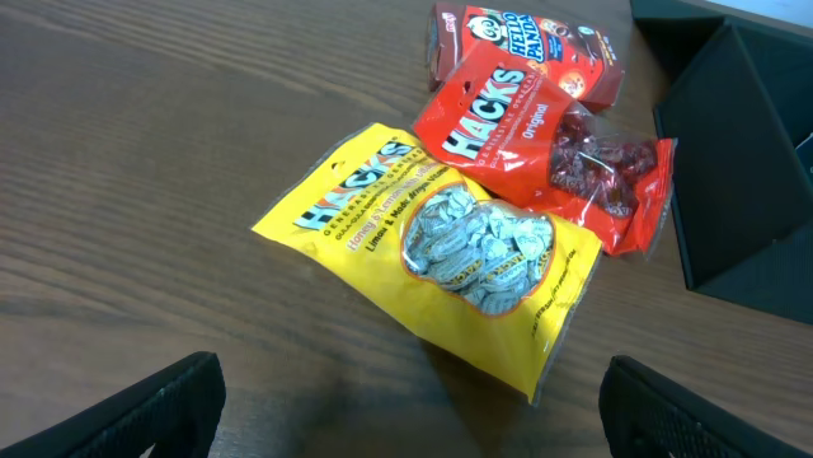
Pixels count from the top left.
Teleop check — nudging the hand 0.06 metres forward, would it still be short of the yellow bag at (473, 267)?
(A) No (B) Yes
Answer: B
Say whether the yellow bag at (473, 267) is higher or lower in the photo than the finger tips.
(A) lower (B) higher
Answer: B
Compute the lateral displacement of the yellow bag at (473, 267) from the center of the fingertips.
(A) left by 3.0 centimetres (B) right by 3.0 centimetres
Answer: B
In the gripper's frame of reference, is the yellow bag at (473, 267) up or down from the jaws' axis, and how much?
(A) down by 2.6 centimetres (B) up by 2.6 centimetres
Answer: A
